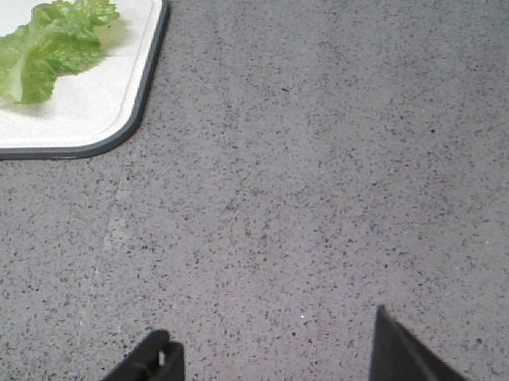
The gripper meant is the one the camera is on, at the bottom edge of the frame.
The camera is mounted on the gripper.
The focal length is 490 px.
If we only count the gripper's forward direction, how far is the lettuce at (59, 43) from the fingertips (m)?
About 0.370 m along the axis.
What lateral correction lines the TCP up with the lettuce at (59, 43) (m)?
Around 0.187 m left.
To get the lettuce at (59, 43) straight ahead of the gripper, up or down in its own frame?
Move up.
